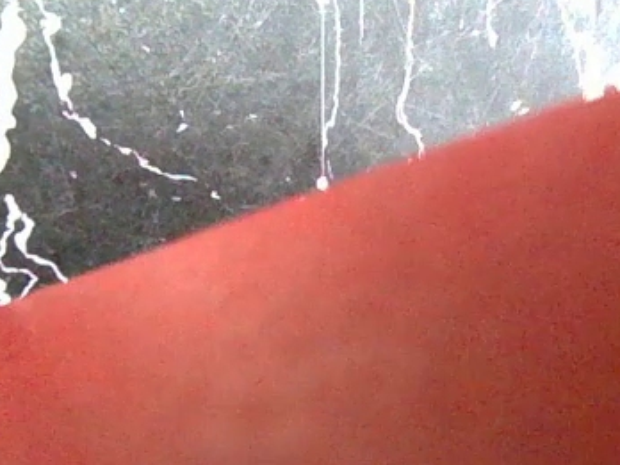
Of point (578, 16) and point (187, 116), the camera is farther from point (578, 16).
The vector from point (168, 146) to point (480, 73) has a length of 6.7 centimetres.
Comparing how far point (480, 73) and point (189, 70) are from the camera, the nearer is point (189, 70).
The image puts point (168, 146) at a depth of 10.4 centimetres.
Measured in 3D, the distance from point (187, 116) to point (189, 70) is 0.6 centimetres.
Point (148, 138) sits 10.2 centimetres from the camera.
In camera coordinates, point (82, 154) has a depth of 9.7 centimetres.
